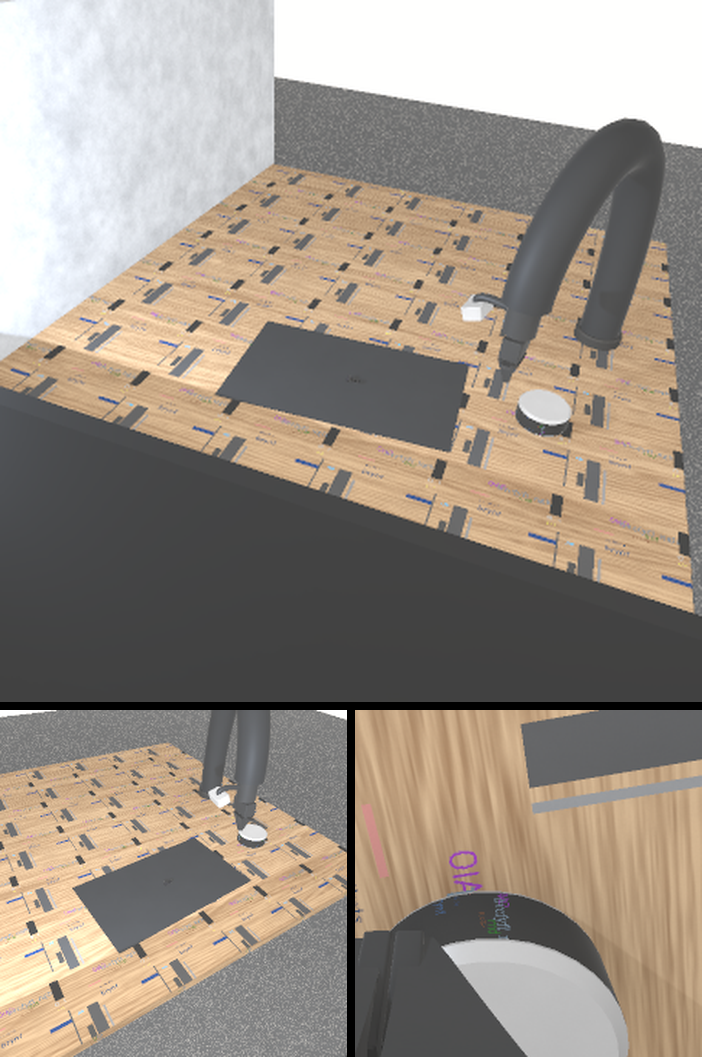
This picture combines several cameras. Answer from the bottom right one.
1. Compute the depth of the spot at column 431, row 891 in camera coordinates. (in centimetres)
The depth is 18.5 cm.
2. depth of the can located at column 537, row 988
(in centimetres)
About 16.4 cm from the camera.
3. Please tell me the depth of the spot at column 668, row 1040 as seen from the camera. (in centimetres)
It's roughly 22.9 cm from the lens.
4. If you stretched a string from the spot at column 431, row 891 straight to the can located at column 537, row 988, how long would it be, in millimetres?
That's roughly 48 mm.
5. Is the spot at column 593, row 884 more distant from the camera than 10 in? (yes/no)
no
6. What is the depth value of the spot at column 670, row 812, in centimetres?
The depth is 18.1 cm.
